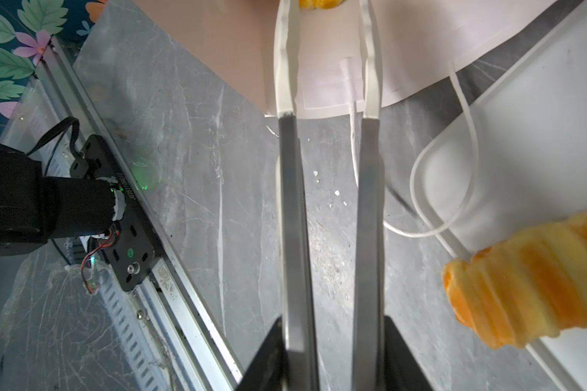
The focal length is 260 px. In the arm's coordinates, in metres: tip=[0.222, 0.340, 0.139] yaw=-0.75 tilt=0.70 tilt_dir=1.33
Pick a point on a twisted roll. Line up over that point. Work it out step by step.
Twisted roll: pixel (568, 262)
Where the gripper would land: (329, 328)
Gap right in the picture ≈ 0.102 m
Gap up in the picture ≈ 0.013 m
Picture right, in the arm's axes = (cos(yaw), sin(yaw)) = (cos(-0.75), sin(-0.75)) = (0.732, -0.682)
Picture up, in the arm's axes = (-sin(yaw), cos(yaw)) = (0.682, 0.732)
Move = gap right × picture right + gap up × picture up = 0.102 × (0.732, -0.682) + 0.013 × (0.682, 0.732) = (0.084, -0.060) m
Target = tip + move = (0.222, 0.340) + (0.084, -0.060) = (0.306, 0.280) m
Length of the move = √(0.084² + (-0.060)²) = 0.103 m
Lined up to begin with (within 0.02 m)? 0.103 ≥ 0.02, so no
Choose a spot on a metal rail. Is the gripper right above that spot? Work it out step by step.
Metal rail: pixel (167, 262)
Where the gripper would land: (329, 328)
Gap right in the picture ≈ -0.252 m
Gap up in the picture ≈ -0.011 m, after correcting for the viewing angle (in raw pixels, the point is above the landing spot)
Picture right, in the arm's axes = (cos(yaw), sin(yaw)) = (cos(-0.75), sin(-0.75)) = (0.732, -0.682)
Picture up, in the arm's axes = (-sin(yaw), cos(yaw)) = (0.682, 0.732)
Move = gap right × picture right + gap up × picture up = -0.252 × (0.732, -0.682) + (-0.011) × (0.682, 0.732) = (-0.192, 0.164) m
Target = tip + move = (0.222, 0.340) + (-0.192, 0.164) = (0.030, 0.504) m
Length of the move = √((-0.192)² + 0.164²) = 0.253 m
Lined up (within 0.02 m)? 0.253 ≥ 0.02, so no
